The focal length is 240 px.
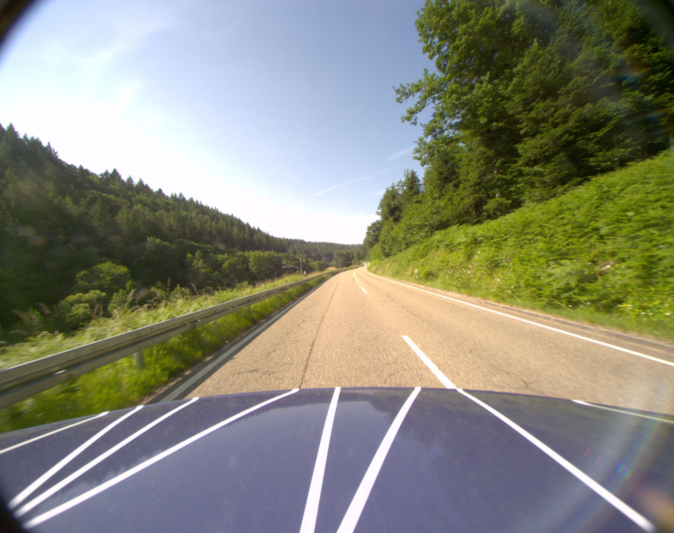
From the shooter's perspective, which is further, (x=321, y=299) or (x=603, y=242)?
(x=321, y=299)

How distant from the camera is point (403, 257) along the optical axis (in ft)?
91.2

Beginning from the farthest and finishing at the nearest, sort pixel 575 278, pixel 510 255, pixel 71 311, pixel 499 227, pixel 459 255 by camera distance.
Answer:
pixel 71 311
pixel 459 255
pixel 499 227
pixel 510 255
pixel 575 278

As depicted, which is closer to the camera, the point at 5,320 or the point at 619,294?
the point at 619,294

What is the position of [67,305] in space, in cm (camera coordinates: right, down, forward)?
(-6997, 943, 6122)

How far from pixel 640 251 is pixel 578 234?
8.79 feet

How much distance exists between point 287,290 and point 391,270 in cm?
2045

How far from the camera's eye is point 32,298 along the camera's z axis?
7517 centimetres

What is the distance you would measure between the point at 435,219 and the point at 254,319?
23.6 meters

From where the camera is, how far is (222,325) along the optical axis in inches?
234

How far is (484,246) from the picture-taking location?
42.0 ft

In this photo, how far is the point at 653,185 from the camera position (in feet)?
22.1

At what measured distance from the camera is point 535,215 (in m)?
10.3

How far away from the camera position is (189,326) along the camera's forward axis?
445cm

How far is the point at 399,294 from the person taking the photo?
42.0ft

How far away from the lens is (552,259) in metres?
7.51

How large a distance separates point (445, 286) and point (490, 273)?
2.29 m

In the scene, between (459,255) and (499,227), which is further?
(459,255)

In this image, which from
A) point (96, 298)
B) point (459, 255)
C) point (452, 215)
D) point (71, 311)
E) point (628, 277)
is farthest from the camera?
point (96, 298)

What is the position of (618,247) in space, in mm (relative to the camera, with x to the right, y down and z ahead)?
(7153, -561, 6035)

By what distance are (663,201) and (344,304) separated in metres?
10.4

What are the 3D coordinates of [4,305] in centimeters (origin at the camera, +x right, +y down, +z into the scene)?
(-9326, 1016, 6601)

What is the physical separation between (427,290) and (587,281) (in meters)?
8.23
